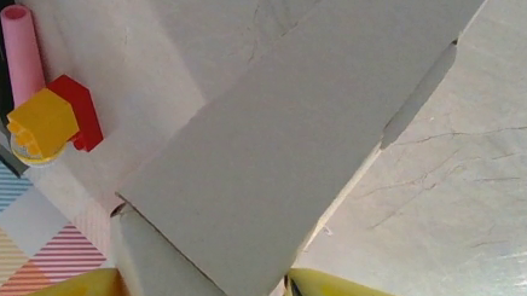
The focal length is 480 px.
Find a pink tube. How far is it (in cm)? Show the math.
Position in the image: (23, 56)
Opposite edges: (6, 57), (38, 52)
Apparent size = sqrt((38 - 6)**2 + (57 - 52)**2) = 32 px
Physical size ~ 2.5 cm
Distance from the camera = focal length * physical size / apparent size = 480 * 2.5 / 32 = 37.5 cm
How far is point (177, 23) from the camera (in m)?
0.253
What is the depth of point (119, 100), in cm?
35.8
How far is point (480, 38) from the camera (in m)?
0.153
